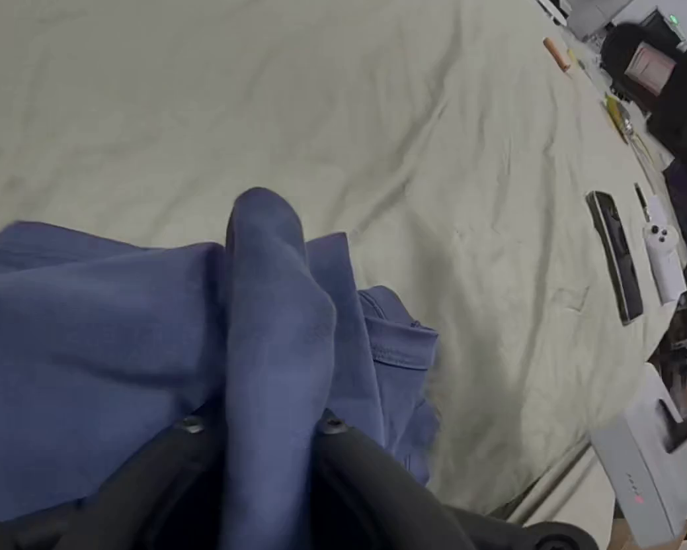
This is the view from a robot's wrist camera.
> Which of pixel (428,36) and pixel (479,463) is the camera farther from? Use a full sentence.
Between pixel (428,36) and pixel (479,463), the greater distance from the camera belongs to pixel (428,36).
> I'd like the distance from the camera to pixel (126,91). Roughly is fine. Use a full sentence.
The distance between the lens and pixel (126,91) is 16cm.
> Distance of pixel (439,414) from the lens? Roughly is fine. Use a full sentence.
Pixel (439,414) lies at roughly 21cm from the camera.
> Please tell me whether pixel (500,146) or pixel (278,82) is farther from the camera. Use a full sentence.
Given pixel (500,146) and pixel (278,82), the farther one from the lens is pixel (500,146).
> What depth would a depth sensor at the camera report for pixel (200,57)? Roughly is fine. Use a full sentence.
From the lens, pixel (200,57) is about 19cm away.
